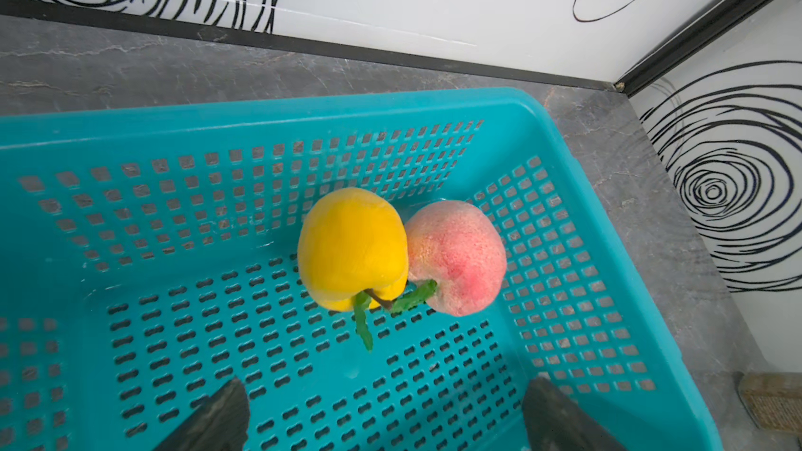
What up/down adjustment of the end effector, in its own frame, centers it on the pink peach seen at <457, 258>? down by 3.1 centimeters
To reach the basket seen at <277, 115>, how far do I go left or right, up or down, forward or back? left by 5.2 centimeters, then up by 5.7 centimeters, then forward by 9.6 centimeters
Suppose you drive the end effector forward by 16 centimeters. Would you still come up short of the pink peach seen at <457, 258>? nope
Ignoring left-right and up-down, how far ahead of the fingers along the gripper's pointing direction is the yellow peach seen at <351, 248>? around 9.3 centimeters
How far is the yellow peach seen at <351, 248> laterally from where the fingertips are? left by 1.9 centimeters
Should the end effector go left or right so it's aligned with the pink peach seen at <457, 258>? right
